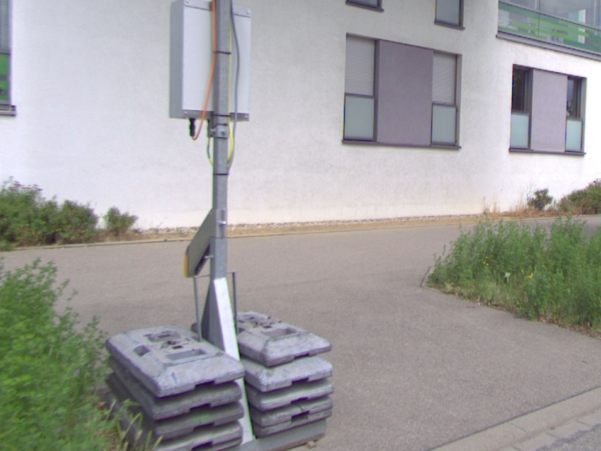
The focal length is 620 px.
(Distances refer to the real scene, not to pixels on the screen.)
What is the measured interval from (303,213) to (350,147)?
177 cm

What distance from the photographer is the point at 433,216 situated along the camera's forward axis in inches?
576

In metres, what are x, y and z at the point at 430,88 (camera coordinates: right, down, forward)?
(3.11, -3.13, 14.45)

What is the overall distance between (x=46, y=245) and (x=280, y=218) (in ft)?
15.2

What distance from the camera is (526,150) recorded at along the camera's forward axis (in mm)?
16415

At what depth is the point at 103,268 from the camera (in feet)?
25.9

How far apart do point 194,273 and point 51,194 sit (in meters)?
3.93

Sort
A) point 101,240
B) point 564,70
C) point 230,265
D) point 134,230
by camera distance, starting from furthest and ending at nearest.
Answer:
point 564,70, point 134,230, point 101,240, point 230,265

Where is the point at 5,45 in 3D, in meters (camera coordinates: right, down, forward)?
(-4.43, -2.66, 10.13)

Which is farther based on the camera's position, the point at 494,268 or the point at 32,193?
the point at 32,193

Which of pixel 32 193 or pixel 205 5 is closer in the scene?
pixel 205 5

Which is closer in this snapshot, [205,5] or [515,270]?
[205,5]

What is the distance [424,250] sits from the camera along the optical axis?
9.59 m

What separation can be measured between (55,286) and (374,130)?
8.42 meters

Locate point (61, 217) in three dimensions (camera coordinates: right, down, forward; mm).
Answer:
(-3224, -130, 9231)

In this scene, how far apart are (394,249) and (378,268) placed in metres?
1.68

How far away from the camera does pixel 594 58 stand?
1775 cm

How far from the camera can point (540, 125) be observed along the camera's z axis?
16707mm

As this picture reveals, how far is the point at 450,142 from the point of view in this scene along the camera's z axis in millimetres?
15047

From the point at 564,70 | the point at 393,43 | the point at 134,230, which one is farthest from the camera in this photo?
the point at 564,70

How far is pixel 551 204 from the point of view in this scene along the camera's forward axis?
17.2 metres

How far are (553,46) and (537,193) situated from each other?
4.19 metres

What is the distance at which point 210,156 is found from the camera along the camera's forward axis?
466 inches
